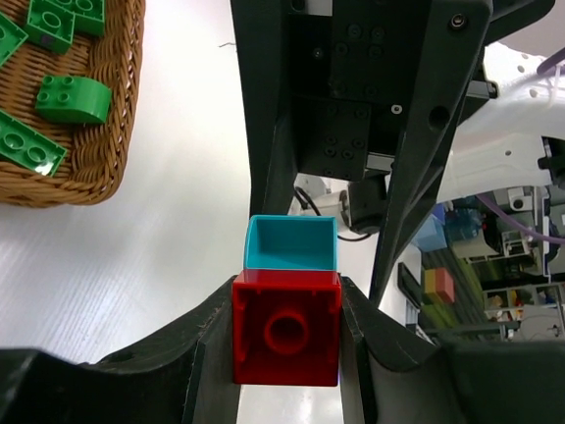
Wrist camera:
(1) In the approach direction, what's the distance between the fingertips and the green studded plastic brick at (x=74, y=100)? Report lengths in millimeters.
Solution: roughly 197 mm
(2) side-to-side offset of the wicker tray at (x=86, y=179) from fingertips
Report lengths in millimeters.
Solution: 168 mm left
(3) Which way is the green studded plastic brick at (x=74, y=100) from the gripper, left or right?
Solution: left
(4) For this image, determine the depth of the wicker tray. Report lengths in millimeters.
Solution: roughly 304 mm
